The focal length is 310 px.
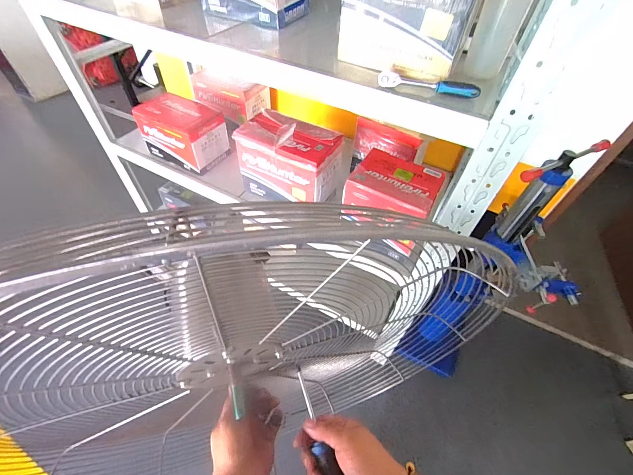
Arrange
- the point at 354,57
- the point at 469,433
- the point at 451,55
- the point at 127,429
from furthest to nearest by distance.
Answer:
1. the point at 469,433
2. the point at 127,429
3. the point at 354,57
4. the point at 451,55

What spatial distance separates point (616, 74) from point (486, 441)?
1447 millimetres

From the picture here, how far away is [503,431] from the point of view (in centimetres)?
133.3

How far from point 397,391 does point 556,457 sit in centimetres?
68.6

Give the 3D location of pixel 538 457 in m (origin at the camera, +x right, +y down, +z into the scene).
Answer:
(0.925, 0.916, 1.271)

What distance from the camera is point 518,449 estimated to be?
1.293 meters

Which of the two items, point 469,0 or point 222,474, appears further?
point 469,0

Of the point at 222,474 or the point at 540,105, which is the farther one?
the point at 540,105

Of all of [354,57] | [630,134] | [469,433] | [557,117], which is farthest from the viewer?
[469,433]

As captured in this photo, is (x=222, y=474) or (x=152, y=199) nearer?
(x=222, y=474)

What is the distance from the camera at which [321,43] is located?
1.044m

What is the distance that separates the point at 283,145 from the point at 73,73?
82.4 cm

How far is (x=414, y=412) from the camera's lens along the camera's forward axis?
136.6cm

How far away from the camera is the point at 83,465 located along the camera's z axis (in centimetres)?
114.0

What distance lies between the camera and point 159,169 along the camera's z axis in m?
1.308

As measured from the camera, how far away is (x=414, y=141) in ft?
3.265

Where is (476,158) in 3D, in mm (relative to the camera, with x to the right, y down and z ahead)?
(310, -152, 591)

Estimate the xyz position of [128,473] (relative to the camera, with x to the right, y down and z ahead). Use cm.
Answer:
(-72.8, 91.4, 118.6)

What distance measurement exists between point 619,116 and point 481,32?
654 millimetres

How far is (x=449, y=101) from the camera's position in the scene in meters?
0.599

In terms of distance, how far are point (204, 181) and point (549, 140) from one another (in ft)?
4.212

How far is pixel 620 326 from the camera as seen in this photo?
1463 millimetres

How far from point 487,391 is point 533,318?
0.454 metres
